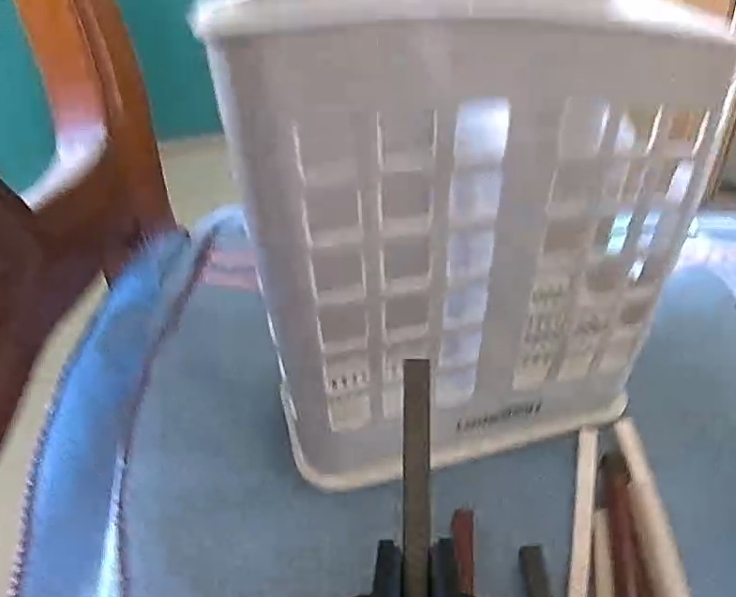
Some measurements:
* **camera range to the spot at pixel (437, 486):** 17.7 centimeters
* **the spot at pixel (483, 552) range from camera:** 15.6 centimeters
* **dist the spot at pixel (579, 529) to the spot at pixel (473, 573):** 3.8 centimeters
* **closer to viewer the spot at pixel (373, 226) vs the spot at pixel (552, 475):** the spot at pixel (373, 226)
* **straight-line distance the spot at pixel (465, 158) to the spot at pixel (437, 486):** 10.6 centimeters
